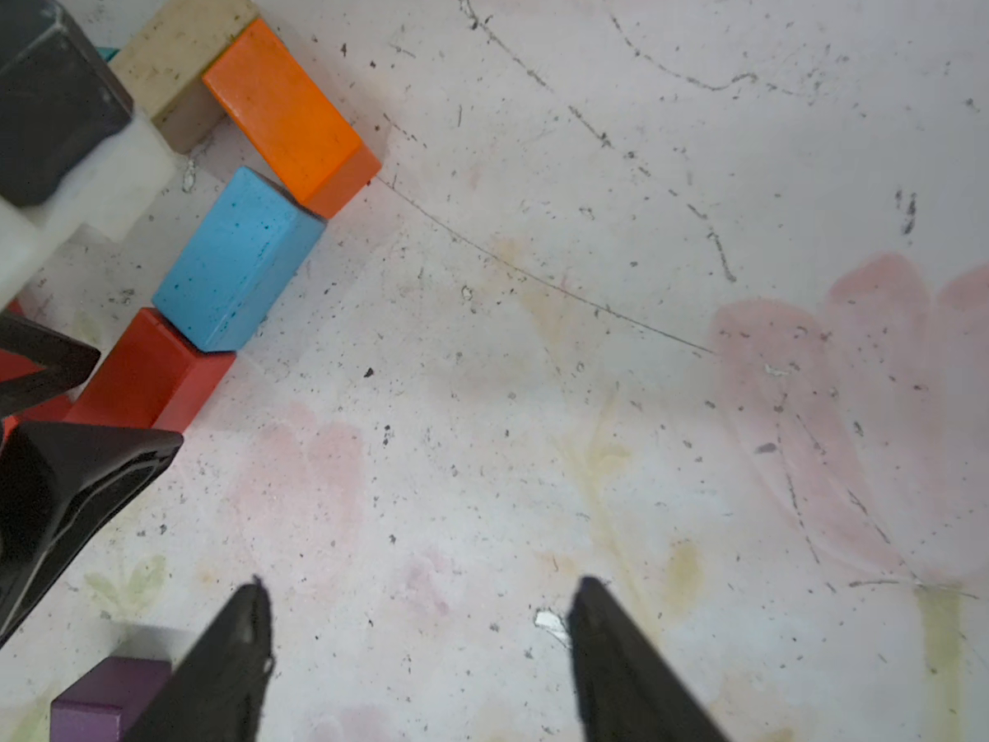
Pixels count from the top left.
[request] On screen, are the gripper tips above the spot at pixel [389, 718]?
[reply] Yes.
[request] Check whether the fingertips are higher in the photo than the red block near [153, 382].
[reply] No.
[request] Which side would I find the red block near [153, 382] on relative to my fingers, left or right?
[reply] Left, judging by the image.
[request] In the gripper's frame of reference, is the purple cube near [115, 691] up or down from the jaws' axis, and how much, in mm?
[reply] Shift 122 mm down.
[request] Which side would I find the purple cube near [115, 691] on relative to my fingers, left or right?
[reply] Left, judging by the image.
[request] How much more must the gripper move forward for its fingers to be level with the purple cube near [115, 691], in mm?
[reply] 58 mm more.
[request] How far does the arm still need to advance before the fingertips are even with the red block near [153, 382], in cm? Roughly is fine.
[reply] I'd say 10 cm.
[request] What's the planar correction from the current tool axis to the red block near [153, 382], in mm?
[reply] It's 93 mm left and 24 mm down.
